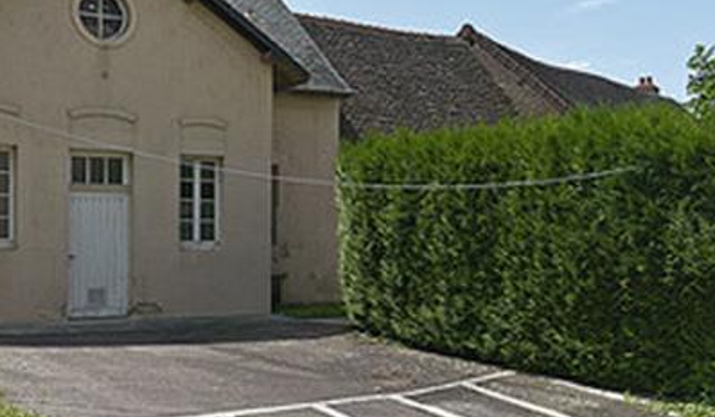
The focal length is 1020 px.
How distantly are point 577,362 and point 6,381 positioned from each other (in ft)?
19.6

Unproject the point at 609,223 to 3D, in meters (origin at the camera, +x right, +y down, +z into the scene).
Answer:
(2.59, 0.16, 10.41)

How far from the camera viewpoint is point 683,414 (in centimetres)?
932

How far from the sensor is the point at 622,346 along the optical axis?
407 inches

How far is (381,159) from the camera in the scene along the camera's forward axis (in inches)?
567

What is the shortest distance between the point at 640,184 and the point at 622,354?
1745 mm

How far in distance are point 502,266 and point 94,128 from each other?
25.8 feet

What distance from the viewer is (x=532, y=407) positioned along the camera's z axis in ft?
32.2

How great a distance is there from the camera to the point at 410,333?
13.7m

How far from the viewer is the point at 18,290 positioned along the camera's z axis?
16085mm

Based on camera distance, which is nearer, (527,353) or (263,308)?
(527,353)

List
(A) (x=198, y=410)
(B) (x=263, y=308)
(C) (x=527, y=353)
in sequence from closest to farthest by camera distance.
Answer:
(A) (x=198, y=410), (C) (x=527, y=353), (B) (x=263, y=308)

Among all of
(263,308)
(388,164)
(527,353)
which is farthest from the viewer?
(263,308)

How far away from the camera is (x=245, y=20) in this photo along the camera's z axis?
17.7 meters

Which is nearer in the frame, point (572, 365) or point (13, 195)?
point (572, 365)

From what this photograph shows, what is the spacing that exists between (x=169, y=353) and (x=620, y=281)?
20.0 feet

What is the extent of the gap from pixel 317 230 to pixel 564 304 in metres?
10.3

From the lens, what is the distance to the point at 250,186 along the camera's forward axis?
59.5 ft

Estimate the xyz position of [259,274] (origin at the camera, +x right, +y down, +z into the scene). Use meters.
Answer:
(-1.73, 1.17, 18.22)

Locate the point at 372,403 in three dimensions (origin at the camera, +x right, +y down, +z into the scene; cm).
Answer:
(15, 190, 994)

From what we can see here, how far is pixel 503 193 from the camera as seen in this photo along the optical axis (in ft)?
39.3

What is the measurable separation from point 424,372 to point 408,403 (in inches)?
77.4

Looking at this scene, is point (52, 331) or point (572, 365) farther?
point (52, 331)
